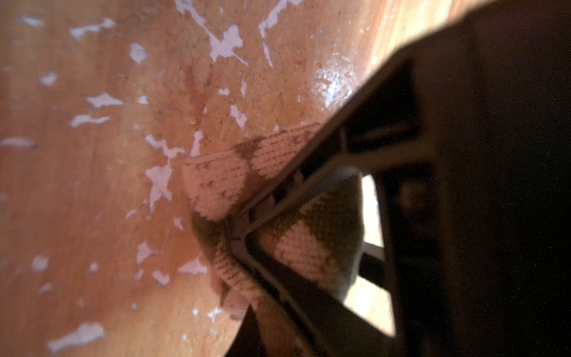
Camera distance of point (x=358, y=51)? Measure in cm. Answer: 11.4 cm.
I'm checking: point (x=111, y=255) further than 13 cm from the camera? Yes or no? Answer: No.
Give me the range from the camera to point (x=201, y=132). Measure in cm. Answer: 9.3 cm.
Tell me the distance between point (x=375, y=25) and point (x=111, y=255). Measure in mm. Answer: 174 mm.
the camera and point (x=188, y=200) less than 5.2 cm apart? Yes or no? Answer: No.
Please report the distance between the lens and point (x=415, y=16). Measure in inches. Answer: 4.9 in.
